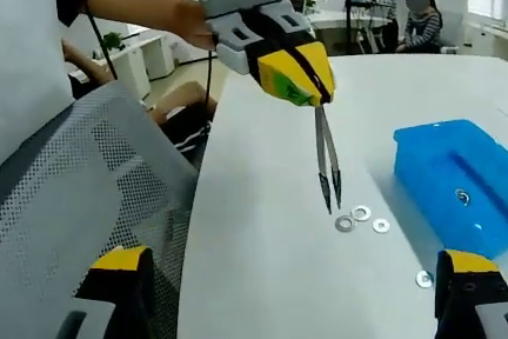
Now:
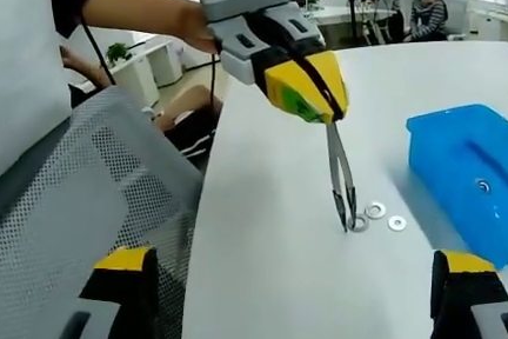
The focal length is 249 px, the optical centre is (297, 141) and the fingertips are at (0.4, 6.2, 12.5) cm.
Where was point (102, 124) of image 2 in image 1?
[102, 117]
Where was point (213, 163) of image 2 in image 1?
[207, 158]
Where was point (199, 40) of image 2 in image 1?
[196, 37]
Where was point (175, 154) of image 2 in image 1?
[170, 148]
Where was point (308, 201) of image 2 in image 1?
[296, 200]
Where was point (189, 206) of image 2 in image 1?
[183, 199]
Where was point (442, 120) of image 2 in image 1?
[429, 133]
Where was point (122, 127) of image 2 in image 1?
[121, 121]
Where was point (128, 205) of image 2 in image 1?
[123, 194]
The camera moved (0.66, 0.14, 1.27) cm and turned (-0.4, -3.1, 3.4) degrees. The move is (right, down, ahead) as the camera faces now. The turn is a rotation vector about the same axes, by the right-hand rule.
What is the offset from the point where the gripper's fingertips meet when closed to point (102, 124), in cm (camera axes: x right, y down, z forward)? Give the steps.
Match in image 1: (102, 117)
Lens distortion: significant, but it mostly cancels in the depth
Corrected for the turn = (102, 117) rotated by (0.4, 3.1, -3.4) degrees = (122, 127)
Disparity in x = 122 − 102 = 20 px
Pixels from centre = 122 − 297 = -175 px
Depth = (focal length × move right − pixels from centre × move ahead) ÷ disparity = (249 × 0.66 − (-175) × 1.27) ÷ 20 = (164.34 − (-222.25)) ÷ 20 = 386.59 ÷ 20 = 19.3 cm
Right of the camera ≈ -19.4 cm
Down from the camera ≈ -1.8 cm
From the fingertips = (right, down, depth) − fingertips = (-19.4, -1.8, 19.3) − (0.4, 6.2, 12.5) = (-19.8, -8.0, 6.8) cm
Is that point where the fingertips would close? no
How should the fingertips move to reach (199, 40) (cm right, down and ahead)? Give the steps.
Match in image 1: (196, 37)
Lens distortion: too large to triangulate
Depth ≈ 21.9 cm
Right of the camera ≈ -9.7 cm
Down from the camera ≈ -10.0 cm
From the fingertips = (right, down, depth) − fingertips = (-9.7, -10.0, 21.9) − (0.4, 6.2, 12.5) = (-10.1, -16.2, 9.4) cm
Is that point where the fingertips would close? no
